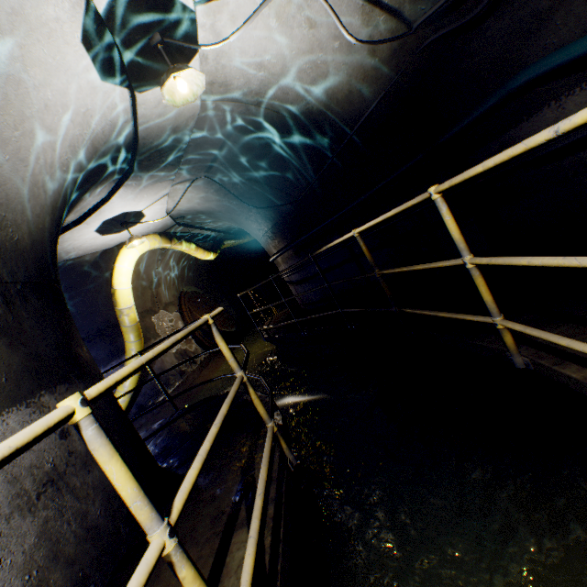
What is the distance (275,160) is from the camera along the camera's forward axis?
17.5 feet

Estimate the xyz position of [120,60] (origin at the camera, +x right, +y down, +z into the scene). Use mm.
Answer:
(-1719, -2321, 2918)

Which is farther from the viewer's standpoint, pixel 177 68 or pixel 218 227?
pixel 218 227

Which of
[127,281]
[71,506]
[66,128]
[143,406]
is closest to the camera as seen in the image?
[71,506]

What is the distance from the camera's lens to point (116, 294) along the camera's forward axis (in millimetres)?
6875

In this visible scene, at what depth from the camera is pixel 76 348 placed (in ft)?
9.26

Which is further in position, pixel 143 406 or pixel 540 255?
pixel 143 406

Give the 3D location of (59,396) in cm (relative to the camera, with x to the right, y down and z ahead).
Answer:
(-187, 82, 234)

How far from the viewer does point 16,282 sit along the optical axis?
7.90 ft

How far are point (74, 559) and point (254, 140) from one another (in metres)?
5.37

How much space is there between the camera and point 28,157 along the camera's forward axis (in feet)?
8.36

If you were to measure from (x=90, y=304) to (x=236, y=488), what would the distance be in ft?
24.3

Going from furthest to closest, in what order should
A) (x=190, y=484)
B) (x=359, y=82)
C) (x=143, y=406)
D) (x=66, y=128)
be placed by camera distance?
(x=143, y=406), (x=359, y=82), (x=66, y=128), (x=190, y=484)

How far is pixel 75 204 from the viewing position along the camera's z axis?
4.12m

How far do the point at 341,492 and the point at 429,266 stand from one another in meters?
2.40

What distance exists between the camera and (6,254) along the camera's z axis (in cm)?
237

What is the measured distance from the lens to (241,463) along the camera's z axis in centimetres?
251

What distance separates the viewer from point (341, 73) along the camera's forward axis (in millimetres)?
3480

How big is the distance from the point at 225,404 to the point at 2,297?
198 cm

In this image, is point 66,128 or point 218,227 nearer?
point 66,128

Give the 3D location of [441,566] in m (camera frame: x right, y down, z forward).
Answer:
(1.00, 1.84, 1.98)

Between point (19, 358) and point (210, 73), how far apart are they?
368 cm

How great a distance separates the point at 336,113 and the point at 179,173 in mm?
3232
